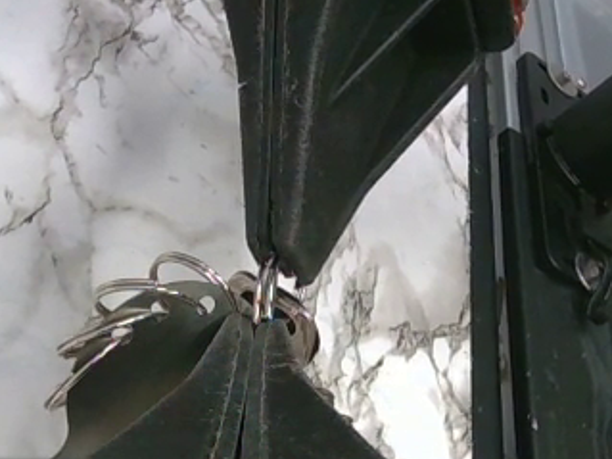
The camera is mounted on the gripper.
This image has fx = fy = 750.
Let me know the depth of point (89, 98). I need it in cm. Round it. Looks like 28 cm.
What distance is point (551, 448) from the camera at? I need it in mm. It's roughly 333 mm from the lens.
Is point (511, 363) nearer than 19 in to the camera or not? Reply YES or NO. YES.
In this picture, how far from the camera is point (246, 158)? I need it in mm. It's roughly 155 mm from the lens.
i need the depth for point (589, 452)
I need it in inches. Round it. Its depth is about 14 in.
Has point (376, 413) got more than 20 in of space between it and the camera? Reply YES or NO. NO.
